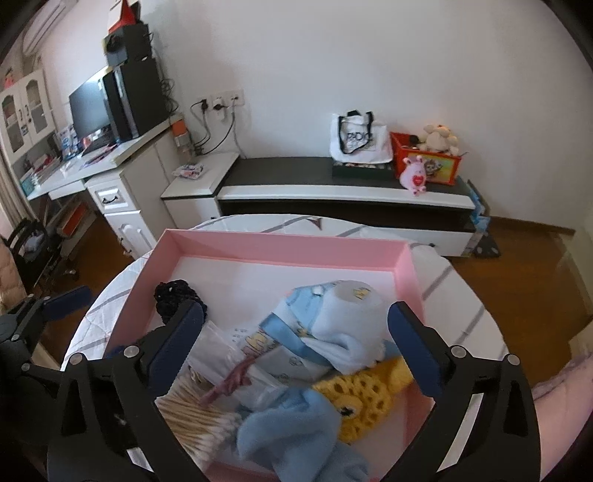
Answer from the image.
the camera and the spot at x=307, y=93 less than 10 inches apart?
No.
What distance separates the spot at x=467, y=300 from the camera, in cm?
The spot at x=467, y=300 sits about 20 centimeters away.
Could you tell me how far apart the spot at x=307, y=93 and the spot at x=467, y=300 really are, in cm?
Just about 105 centimeters.
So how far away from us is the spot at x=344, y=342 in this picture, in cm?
It's 13 centimeters away.
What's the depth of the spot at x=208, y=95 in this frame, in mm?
941 millimeters or so.
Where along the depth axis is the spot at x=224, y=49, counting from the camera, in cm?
About 76 centimeters from the camera.
